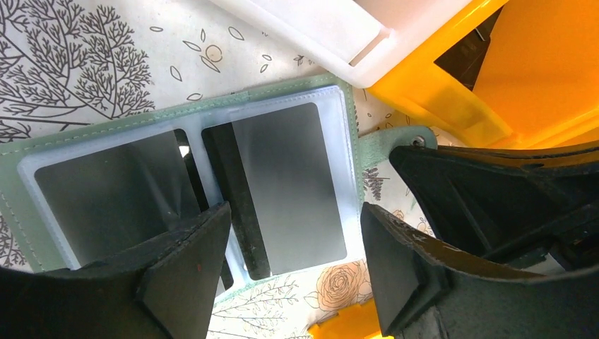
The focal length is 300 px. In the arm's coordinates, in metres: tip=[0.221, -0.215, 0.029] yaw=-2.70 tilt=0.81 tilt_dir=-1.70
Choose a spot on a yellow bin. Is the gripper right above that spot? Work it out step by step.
Yellow bin: at (529, 109)
Spot straight below the gripper: (285, 204)
Gap right in the picture ≈ 0.151 m
Gap up in the picture ≈ 0.049 m
Picture right, in the arm's axes = (cos(yaw), sin(yaw)) = (cos(-2.70), sin(-2.70)) = (-0.904, -0.427)
Picture up, in the arm's axes = (-sin(yaw), cos(yaw)) = (0.427, -0.904)
Move = gap right × picture right + gap up × picture up = 0.151 × (-0.904, -0.427) + 0.049 × (0.427, -0.904) = (-0.116, -0.109) m
New position = tip + move = (0.221, -0.215) + (-0.116, -0.109) = (0.105, -0.324) m
Length of the move = √((-0.116)² + (-0.109)²) = 0.159 m
Lined up (within 0.02 m)? 0.159 ≥ 0.02, so no
